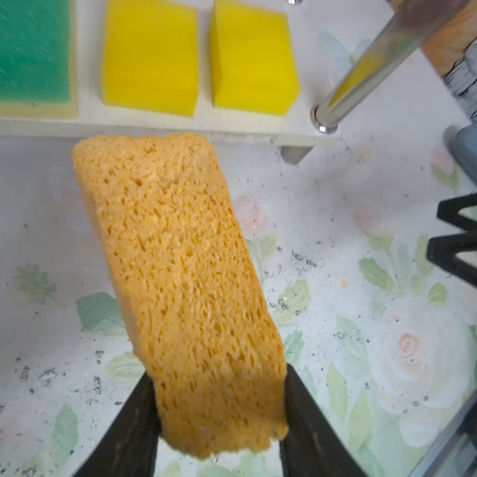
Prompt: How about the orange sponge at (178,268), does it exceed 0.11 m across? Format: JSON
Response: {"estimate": false}

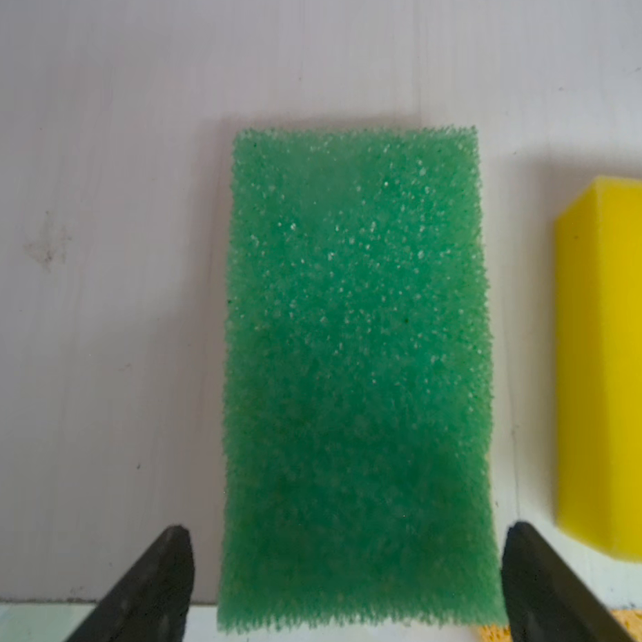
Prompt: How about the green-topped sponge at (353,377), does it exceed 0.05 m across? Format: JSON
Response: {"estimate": true}

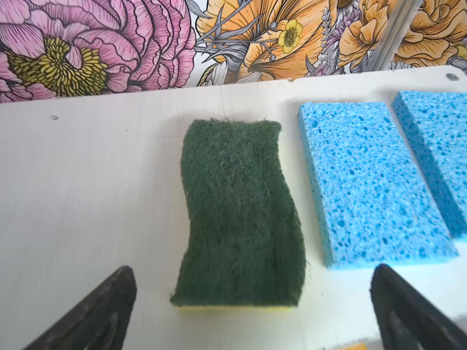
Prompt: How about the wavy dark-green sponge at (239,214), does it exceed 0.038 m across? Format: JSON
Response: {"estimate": true}

